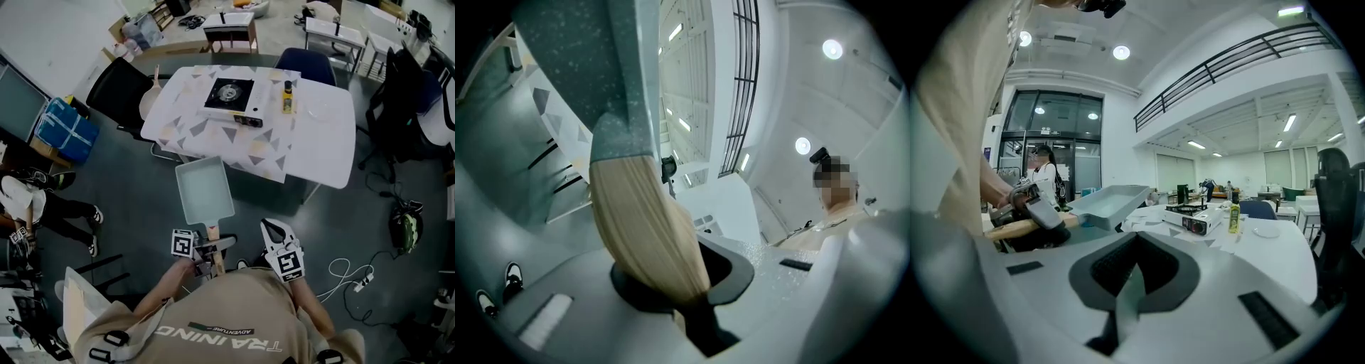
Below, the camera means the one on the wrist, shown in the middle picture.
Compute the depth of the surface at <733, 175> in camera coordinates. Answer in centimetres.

378.2 centimetres.

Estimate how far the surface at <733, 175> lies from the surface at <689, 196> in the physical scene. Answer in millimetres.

1894 millimetres.

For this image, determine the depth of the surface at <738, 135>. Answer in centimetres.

278.5 centimetres.

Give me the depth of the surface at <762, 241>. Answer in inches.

195.7 inches.

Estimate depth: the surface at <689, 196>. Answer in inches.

131.0 inches.

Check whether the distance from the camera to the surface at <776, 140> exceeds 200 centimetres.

Yep.

